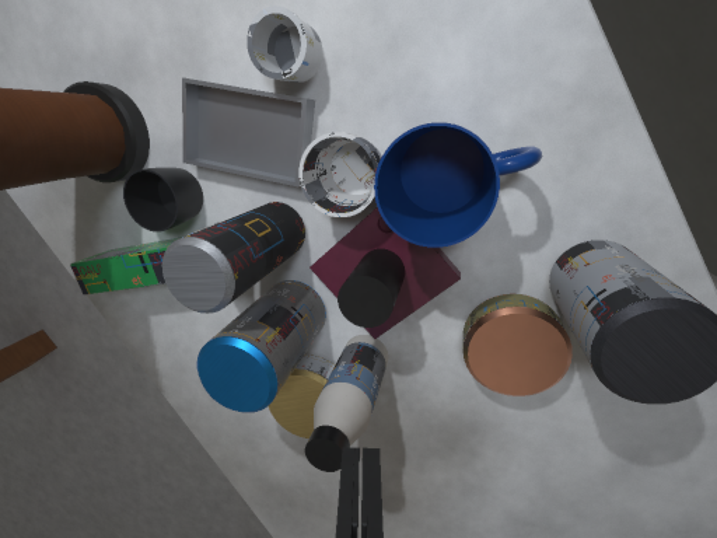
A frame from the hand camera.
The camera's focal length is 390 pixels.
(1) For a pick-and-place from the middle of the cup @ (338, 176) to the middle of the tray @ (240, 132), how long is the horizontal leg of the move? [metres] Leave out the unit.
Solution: 0.100
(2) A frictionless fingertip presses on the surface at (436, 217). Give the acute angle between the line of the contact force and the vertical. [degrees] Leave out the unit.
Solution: 86
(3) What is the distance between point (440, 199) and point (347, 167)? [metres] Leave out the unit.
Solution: 0.083
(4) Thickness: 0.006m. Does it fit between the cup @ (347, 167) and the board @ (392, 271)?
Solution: yes
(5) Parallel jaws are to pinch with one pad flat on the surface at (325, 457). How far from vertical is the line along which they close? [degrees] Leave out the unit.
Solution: 0
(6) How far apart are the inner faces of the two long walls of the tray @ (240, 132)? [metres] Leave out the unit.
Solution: 0.063
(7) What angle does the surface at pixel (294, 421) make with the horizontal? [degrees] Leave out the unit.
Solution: 0
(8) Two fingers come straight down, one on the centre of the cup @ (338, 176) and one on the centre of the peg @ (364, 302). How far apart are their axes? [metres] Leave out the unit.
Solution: 0.090
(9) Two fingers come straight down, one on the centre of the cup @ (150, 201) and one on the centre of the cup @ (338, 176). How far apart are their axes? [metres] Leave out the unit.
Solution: 0.181
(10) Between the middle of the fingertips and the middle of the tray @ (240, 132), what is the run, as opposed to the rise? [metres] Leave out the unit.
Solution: 0.188
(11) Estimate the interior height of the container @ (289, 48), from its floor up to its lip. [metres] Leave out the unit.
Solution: 0.036
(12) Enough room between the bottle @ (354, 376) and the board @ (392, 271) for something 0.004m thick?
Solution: yes
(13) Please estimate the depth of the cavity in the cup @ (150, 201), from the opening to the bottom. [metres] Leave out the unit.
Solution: 0.040
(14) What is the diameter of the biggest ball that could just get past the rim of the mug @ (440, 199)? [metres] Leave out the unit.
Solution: 0.071
